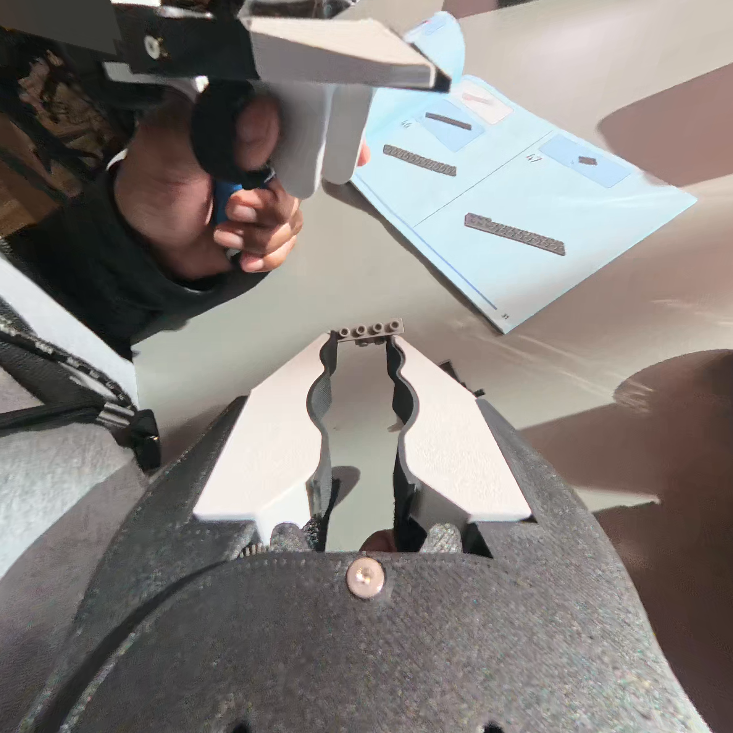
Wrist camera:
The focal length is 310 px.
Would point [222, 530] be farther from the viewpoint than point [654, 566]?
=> Nope.
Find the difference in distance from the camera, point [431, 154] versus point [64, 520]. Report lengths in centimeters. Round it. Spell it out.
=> Nine centimetres.
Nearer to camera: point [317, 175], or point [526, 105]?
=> Point [317, 175].
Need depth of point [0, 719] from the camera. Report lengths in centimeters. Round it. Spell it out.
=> Ten centimetres.
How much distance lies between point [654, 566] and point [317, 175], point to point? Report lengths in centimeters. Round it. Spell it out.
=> Twenty-one centimetres.
